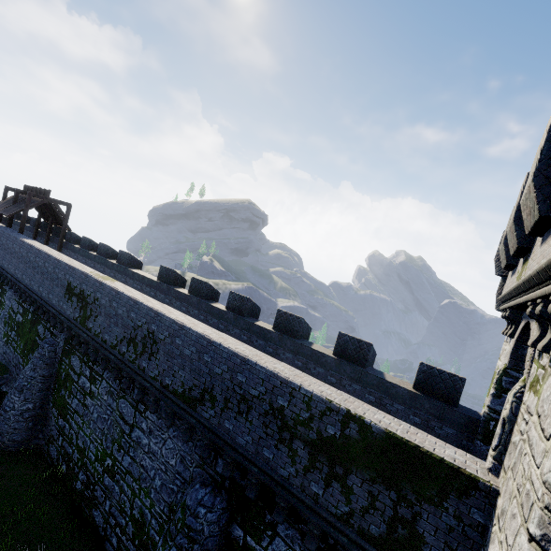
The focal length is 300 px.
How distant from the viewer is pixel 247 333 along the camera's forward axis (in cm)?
1386

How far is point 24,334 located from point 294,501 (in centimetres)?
2051

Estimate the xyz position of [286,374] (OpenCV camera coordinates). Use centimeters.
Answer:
(31, 276, 825)

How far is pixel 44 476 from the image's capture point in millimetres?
13863

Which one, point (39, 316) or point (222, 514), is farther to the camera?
point (39, 316)

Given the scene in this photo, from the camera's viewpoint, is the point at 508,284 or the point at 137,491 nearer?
the point at 508,284

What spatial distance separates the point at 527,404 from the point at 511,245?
4.29 meters

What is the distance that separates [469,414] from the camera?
9.11 metres

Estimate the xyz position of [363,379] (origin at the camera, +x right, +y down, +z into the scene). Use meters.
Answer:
(3.17, 3.78, 10.82)

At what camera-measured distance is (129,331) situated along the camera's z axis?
1212 centimetres

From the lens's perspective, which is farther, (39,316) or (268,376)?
(39,316)

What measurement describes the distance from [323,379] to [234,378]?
165 inches

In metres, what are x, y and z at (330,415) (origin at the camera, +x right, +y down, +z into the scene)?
(1.34, 3.44, 7.27)

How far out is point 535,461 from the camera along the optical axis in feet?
13.6

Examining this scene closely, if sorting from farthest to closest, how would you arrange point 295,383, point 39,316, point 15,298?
1. point 15,298
2. point 39,316
3. point 295,383

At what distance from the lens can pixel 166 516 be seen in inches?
411

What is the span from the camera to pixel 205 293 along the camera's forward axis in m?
16.1

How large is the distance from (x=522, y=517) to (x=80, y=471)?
1692 centimetres

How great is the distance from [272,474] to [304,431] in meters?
1.55

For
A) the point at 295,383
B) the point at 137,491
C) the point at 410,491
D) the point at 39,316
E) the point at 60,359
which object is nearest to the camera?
the point at 410,491

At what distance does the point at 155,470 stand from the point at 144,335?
504 cm

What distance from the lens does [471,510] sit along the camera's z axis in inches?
222

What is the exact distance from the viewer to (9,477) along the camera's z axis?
544 inches
